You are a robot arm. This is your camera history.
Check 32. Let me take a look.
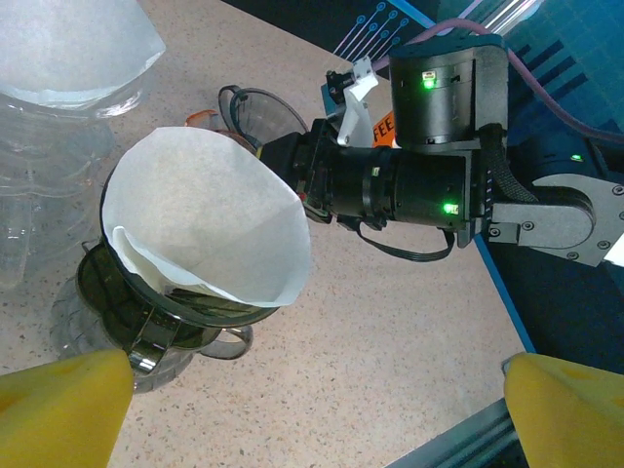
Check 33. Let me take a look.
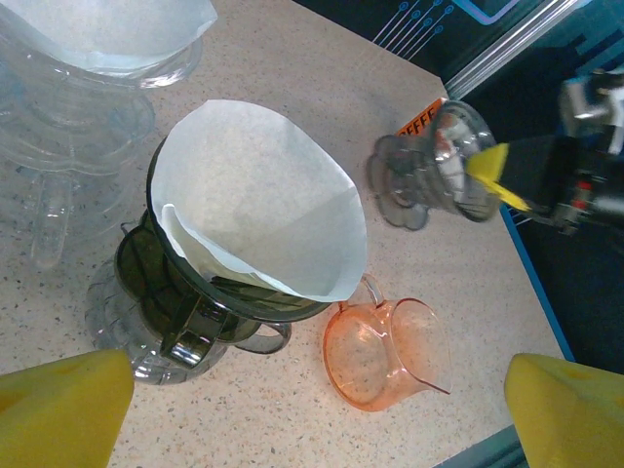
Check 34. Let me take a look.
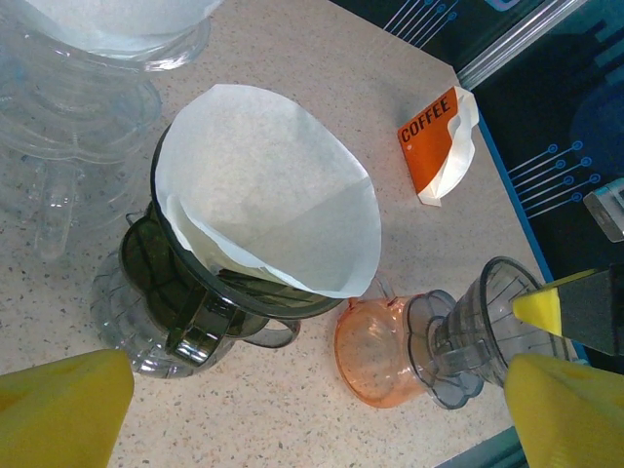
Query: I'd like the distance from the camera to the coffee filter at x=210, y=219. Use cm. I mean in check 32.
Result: 22.8
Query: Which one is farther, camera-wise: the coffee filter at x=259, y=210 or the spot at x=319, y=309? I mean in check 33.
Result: coffee filter at x=259, y=210
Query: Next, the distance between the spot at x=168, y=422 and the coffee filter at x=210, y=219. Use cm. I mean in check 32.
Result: 17.5
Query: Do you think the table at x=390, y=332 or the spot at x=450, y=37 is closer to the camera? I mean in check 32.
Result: spot at x=450, y=37
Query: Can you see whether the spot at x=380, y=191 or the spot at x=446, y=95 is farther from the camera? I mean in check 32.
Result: spot at x=380, y=191
